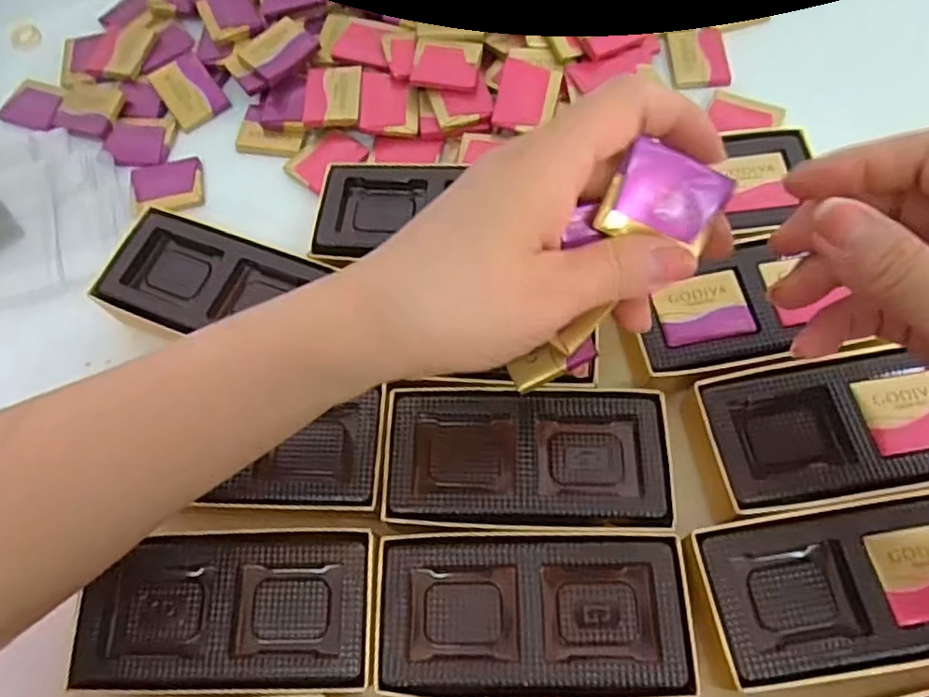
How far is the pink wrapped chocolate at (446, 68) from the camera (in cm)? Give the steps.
Edges: (412, 65), (479, 65)
Real size ~ 3.8 cm
Size in pixels = 479 - 412 = 67 px
Focal length ~ 660 px
Depth = focal length * real size / size in pixels = 660 * 3.8 / 67 = 37.4 cm
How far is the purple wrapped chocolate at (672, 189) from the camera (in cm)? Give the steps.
Edges: (613, 177), (710, 228)
Real size ~ 3.7 cm
Size in pixels = sqrt((710 - 613)**2 + (228 - 177)**2) = 110 px
Depth = focal length * real size / size in pixels = 660 * 3.7 / 110 = 22.2 cm
